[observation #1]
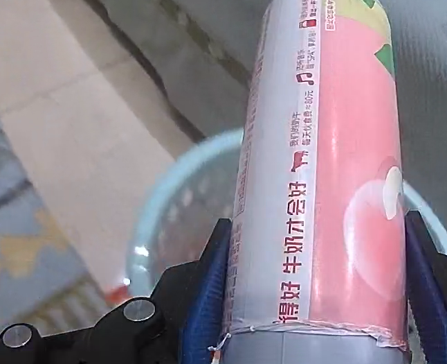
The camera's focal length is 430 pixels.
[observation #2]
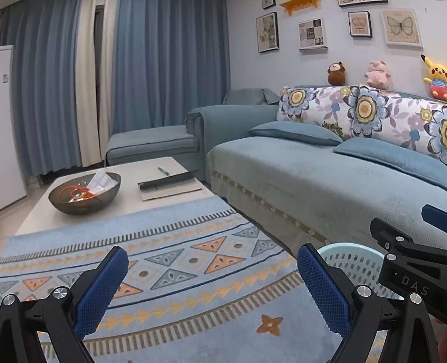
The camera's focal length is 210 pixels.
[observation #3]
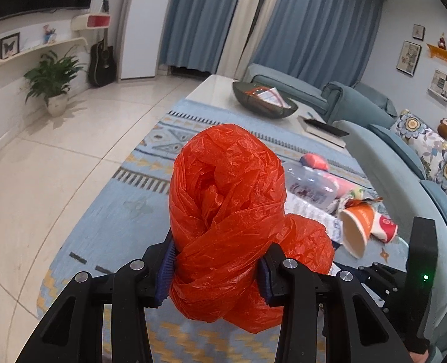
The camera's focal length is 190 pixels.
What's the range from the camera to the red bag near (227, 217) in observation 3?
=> 83 mm
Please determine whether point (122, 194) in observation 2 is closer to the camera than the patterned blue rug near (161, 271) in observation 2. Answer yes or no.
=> No
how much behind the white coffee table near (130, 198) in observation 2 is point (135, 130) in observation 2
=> 1558 mm
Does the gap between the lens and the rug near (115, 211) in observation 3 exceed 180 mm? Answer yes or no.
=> Yes
